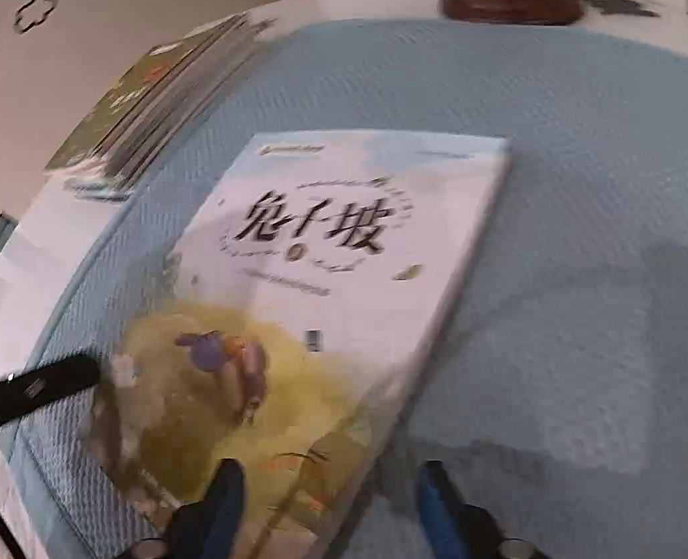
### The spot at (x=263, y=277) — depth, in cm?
Around 16.6 cm

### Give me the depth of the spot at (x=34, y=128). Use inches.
Around 41.1 in

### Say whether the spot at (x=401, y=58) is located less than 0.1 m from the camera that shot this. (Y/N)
N

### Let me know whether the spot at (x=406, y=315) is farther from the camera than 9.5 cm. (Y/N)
Y

